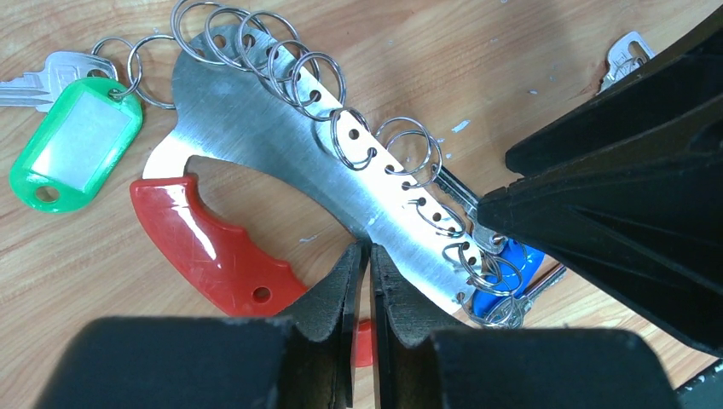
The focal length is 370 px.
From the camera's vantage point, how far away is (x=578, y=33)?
0.530 feet

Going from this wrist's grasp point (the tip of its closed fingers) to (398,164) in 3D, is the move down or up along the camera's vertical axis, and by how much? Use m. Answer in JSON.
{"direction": "up", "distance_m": 0.035}

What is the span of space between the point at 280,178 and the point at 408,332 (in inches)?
3.42

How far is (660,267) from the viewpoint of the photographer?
108 mm

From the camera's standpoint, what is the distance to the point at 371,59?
0.461 feet

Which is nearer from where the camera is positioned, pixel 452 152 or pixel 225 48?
pixel 225 48

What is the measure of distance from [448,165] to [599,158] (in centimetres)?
6.4

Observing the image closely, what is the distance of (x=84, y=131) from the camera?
0.115 metres

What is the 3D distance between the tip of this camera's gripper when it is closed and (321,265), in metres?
0.019

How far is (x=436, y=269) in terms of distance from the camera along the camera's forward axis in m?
0.164

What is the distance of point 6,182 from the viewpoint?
0.118 meters

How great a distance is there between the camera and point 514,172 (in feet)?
0.538

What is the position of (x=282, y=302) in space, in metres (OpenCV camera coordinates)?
(-0.033, 0.037, 0.143)

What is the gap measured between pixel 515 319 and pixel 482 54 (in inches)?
4.87

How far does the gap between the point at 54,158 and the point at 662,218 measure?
18.0 cm

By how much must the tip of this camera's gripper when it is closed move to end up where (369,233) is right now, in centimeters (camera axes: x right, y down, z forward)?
(0.2, -0.7, 0.3)

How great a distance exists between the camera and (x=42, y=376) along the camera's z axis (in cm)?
13.2

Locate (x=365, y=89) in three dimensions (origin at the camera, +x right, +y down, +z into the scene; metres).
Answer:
(-0.001, -0.046, 0.142)

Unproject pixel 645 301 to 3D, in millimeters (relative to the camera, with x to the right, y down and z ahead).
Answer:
(85, 28, 111)

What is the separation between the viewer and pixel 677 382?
227 mm

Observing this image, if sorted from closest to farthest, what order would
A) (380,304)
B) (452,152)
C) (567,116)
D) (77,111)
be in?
(380,304) < (77,111) < (567,116) < (452,152)

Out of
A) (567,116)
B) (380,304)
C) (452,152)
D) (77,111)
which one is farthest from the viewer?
(452,152)

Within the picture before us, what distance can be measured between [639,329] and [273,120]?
22.8cm

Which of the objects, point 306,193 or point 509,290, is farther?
point 509,290

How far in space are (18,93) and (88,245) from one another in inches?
2.05

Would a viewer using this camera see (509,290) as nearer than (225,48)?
No

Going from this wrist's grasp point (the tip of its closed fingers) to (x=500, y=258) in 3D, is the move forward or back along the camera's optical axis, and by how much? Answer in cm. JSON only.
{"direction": "forward", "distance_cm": 1.9}
